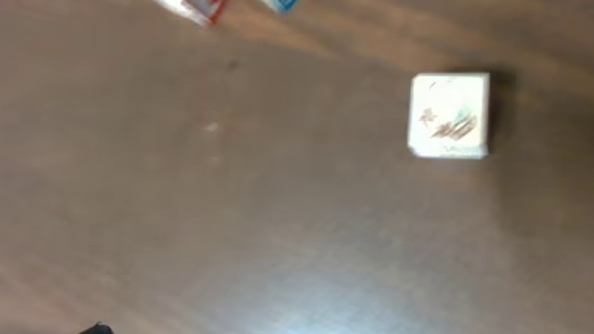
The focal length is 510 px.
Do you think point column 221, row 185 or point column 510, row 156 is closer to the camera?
point column 510, row 156
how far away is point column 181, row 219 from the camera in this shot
27.8cm
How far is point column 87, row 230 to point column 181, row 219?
6.1cm
